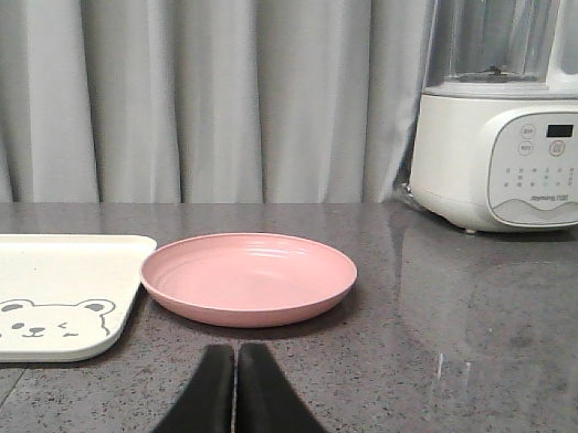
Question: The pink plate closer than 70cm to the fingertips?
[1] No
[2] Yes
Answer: [2]

